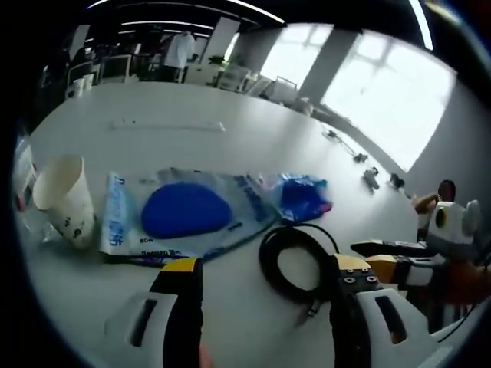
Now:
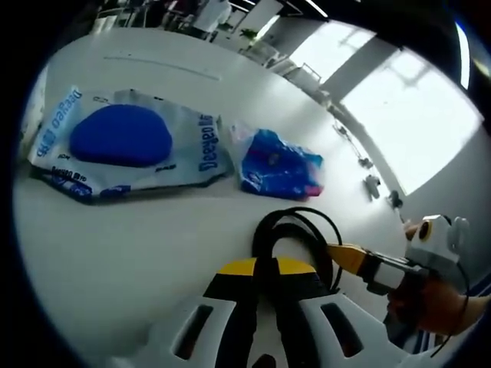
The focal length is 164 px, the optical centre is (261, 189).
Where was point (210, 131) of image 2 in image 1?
[250, 190]
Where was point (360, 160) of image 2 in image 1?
[354, 158]
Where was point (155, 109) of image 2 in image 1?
[200, 182]
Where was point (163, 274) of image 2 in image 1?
[261, 292]
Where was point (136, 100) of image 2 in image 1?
[180, 177]
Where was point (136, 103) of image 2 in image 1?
[181, 179]
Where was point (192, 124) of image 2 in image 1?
[234, 187]
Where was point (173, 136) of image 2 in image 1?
[227, 202]
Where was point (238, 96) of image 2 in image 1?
[245, 144]
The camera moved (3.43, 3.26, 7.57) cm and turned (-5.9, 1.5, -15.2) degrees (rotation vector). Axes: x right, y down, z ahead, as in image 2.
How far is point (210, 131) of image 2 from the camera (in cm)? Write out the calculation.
In image 1: (250, 190)
Lens distortion: too large to triangulate
Estimated depth ≈ 15.5 cm
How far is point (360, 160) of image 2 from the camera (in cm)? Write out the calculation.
In image 1: (354, 158)
Lens distortion: too large to triangulate
Estimated depth ≈ 75.2 cm
